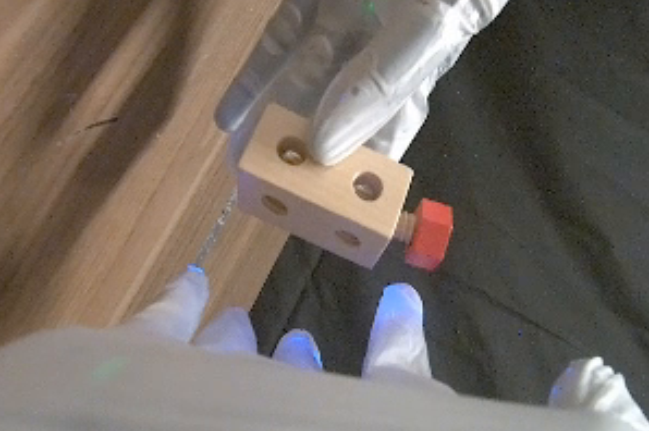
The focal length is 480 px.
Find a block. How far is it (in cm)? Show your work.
Location: (332, 203)
Opposite edges: (244, 150), (397, 223)
Apparent span = sqrt((397 - 244)^2 + (223 - 150)^2) = 170 px
Actual span: about 6.4 cm
Distance = focal length * actual span / apparent span = 480 * 6.4 / 170 = 18.1 cm
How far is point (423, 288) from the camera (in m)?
0.696
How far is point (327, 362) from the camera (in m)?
0.652
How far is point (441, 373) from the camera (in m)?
0.666
